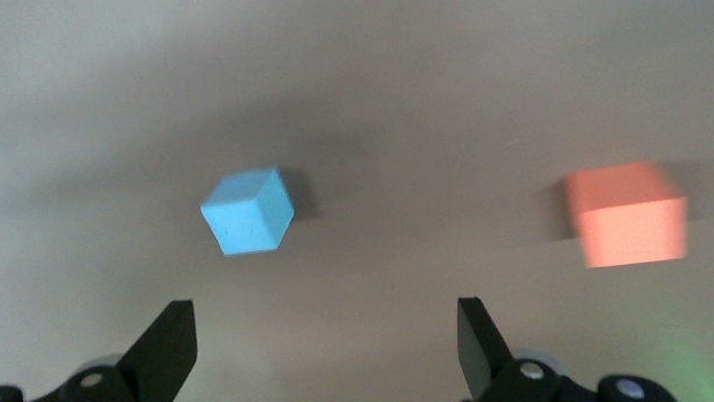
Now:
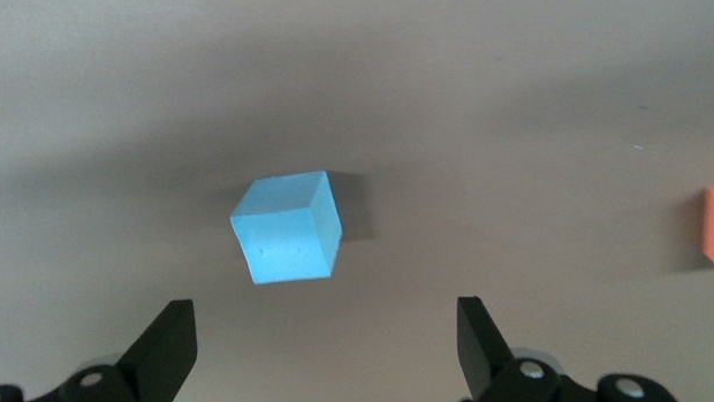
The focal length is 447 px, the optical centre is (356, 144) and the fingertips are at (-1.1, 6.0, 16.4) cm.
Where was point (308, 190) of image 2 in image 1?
[257, 185]
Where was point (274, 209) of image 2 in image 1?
[231, 201]
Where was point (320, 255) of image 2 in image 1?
[267, 234]
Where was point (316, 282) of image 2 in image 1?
[270, 253]
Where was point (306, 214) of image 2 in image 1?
[252, 205]
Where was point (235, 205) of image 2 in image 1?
[205, 198]
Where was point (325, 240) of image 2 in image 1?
[271, 223]
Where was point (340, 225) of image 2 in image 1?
[291, 208]
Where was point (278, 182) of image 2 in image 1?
[239, 178]
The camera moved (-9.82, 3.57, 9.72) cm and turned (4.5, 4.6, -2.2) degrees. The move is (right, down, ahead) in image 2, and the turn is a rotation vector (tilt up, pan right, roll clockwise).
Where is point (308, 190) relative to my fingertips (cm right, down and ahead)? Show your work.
Same point in image 1: (257, 185)
Lens distortion: small
Without the rotation = (257, 185) rotated by (-4.5, -4.6, 2.2) degrees = (215, 217)
Disparity in x = 215 - 308 = -93 px
Pixels from centre = 215 - 356 = -141 px
Depth = (focal length * move right - pixels from centre * move ahead) / disparity = (447 * (-9.82) - (-141) * 9.72) / (-93) = (-4389.54 - (-1370.52)) / (-93) = -3019.02 / (-93) = 32.5 cm
Right of the camera = (x - centre x) * depth / focal length = (308 - 356) * 32.5 / 447 = -3.5 cm
Down from the camera = (y - centre y) * depth / focal length = (190 - 144) * 32.5 / 447 = 3.3 cm
From the fingertips = (right, down, depth) - fingertips = (-3.5, 3.3, 32.5) - (-1.1, 6.0, 16.4) = (-2.4, -2.7, 16.1) cm
Is that point where the fingertips would close? no
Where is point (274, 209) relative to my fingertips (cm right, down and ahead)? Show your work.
Same point in image 1: (231, 201)
Lens distortion: small
Without the rotation = (231, 201) rotated by (-4.5, -4.6, 2.2) degrees = (186, 233)
Disparity in x = 186 - 274 = -88 px
Pixels from centre = 186 - 356 = -170 px
Depth = (focal length * move right - pixels from centre * move ahead) / disparity = (447 * (-9.82) - (-170) * 9.72) / (-88) = (-4389.54 - (-1652.4)) / (-88) = -2737.14 / (-88) = 31.1 cm
Right of the camera = (x - centre x) * depth / focal length = (274 - 356) * 31.1 / 447 = -5.7 cm
Down from the camera = (y - centre y) * depth / focal length = (209 - 144) * 31.1 / 447 = 4.5 cm
From the fingertips = (right, down, depth) - fingertips = (-5.7, 4.5, 31.1) - (-1.1, 6.0, 16.4) = (-4.6, -1.5, 14.7) cm
Is that point where the fingertips would close? no
